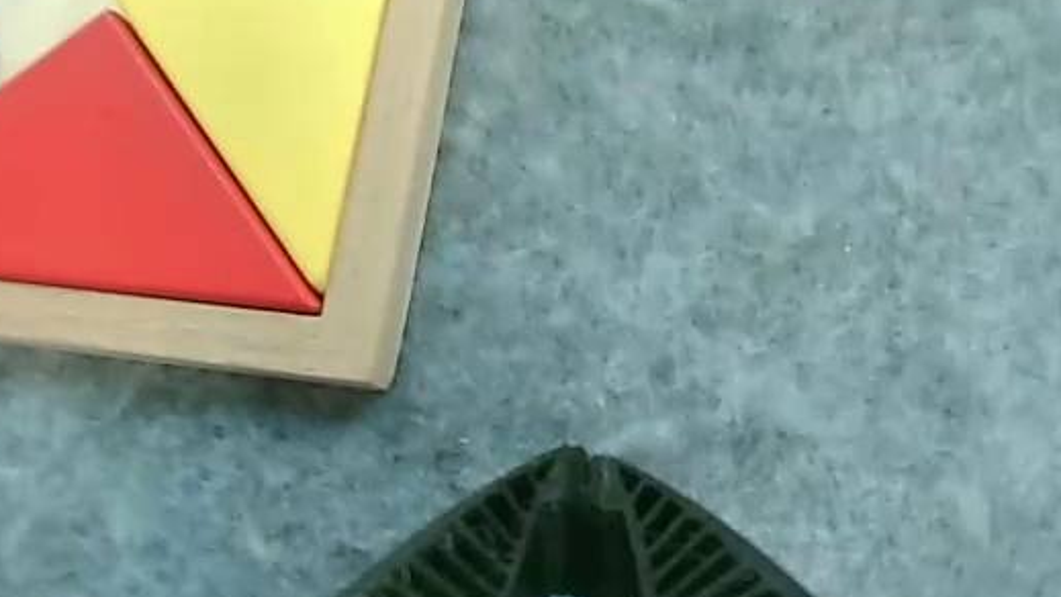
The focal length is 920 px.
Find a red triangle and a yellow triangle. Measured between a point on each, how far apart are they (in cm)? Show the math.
Red triangle: pixel (103, 189), depth: about 15.0 cm
Yellow triangle: pixel (258, 13), depth: about 15.5 cm
Gap across the image: about 3.8 cm
Depth gap = 15.5 - 15.0 = 0.5 cm
Distance = sqrt(gap across the image^2 + depth gap^2) = sqrt(3.8^2 + 0.5^2) = 3.8 cm
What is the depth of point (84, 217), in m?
0.149
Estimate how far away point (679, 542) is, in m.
0.107
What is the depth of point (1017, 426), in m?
0.139
